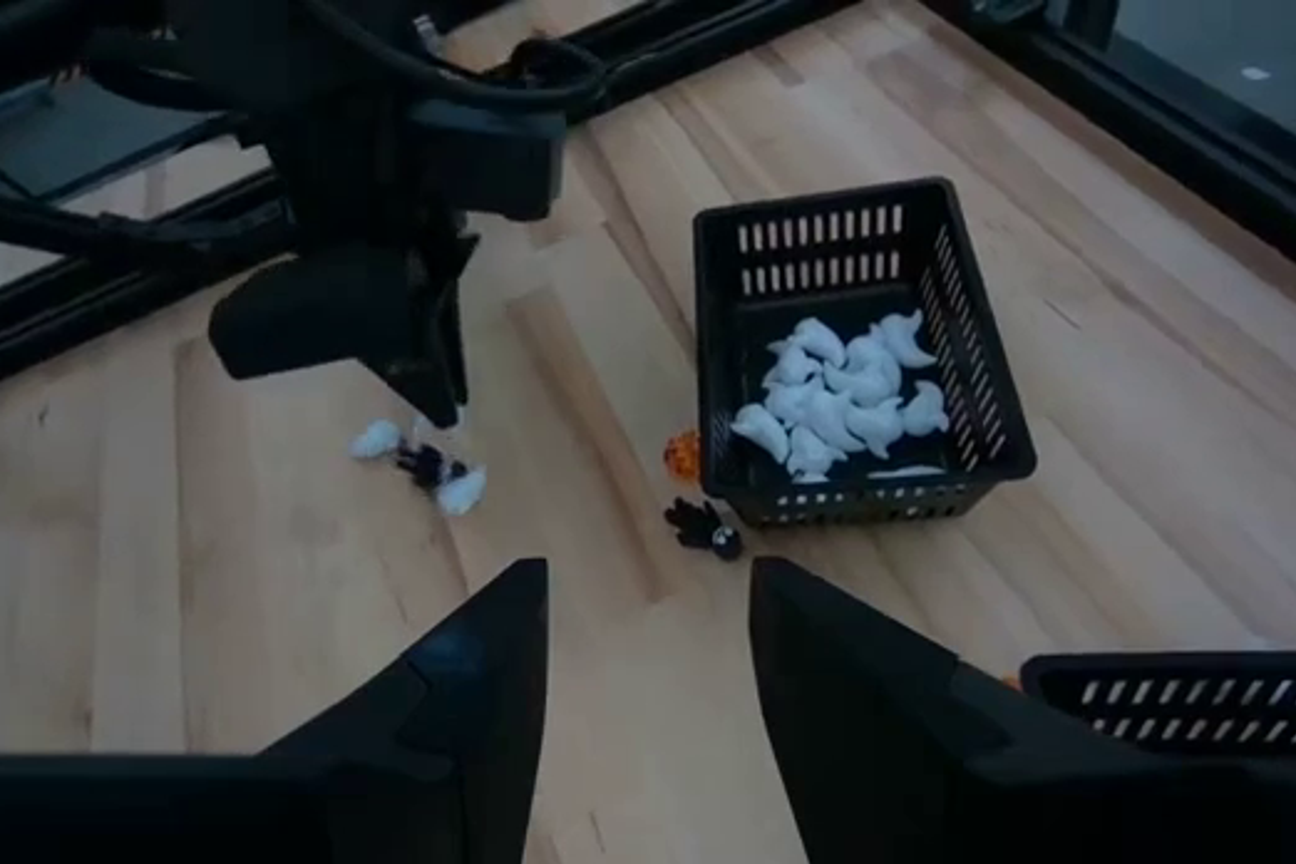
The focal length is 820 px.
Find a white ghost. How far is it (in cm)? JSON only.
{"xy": [756, 423], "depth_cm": 35.2}
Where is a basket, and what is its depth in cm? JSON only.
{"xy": [855, 256], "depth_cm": 38.2}
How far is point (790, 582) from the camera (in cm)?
9.6
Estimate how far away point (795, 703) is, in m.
0.09
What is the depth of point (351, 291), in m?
0.26
